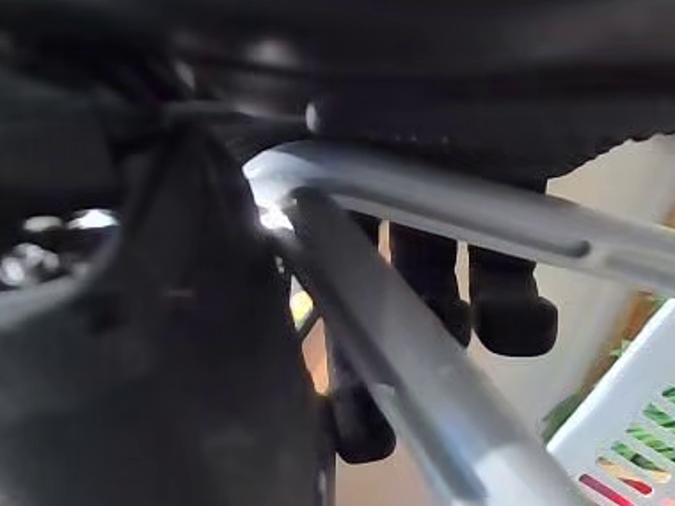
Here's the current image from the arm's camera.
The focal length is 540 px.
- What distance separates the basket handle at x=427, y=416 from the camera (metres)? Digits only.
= 0.061
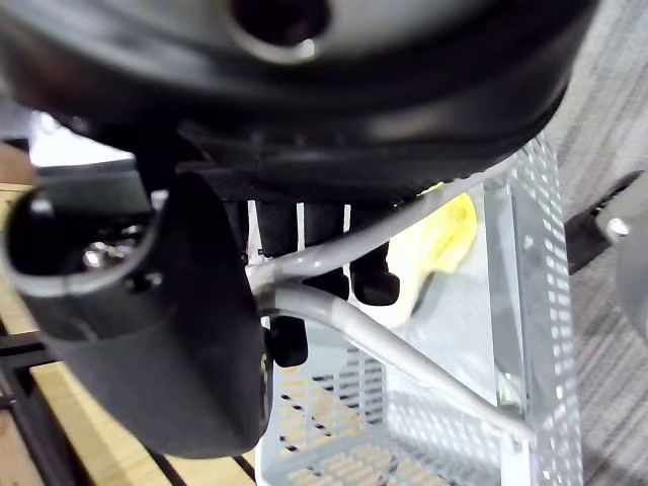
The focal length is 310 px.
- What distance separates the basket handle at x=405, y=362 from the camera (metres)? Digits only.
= 0.117
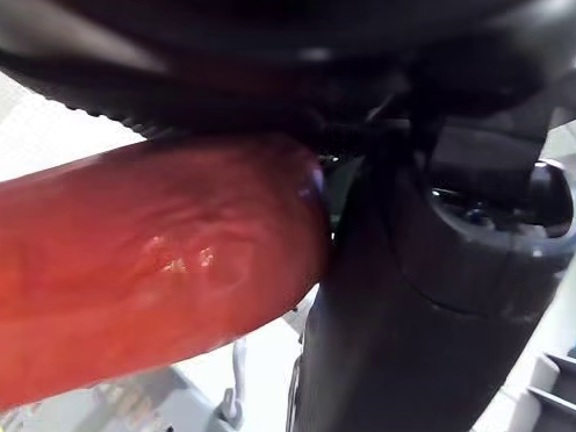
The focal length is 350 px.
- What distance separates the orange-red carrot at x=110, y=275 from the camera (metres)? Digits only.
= 0.058
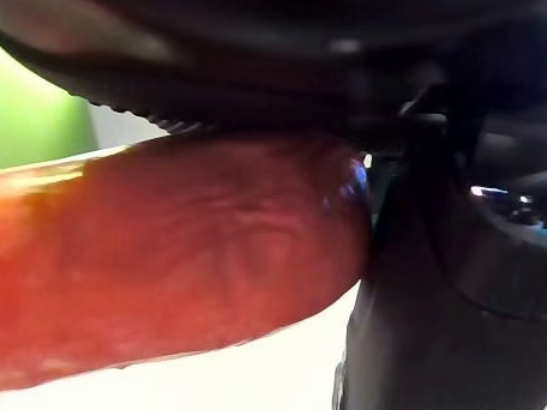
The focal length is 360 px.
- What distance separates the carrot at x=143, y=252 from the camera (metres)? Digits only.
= 0.061
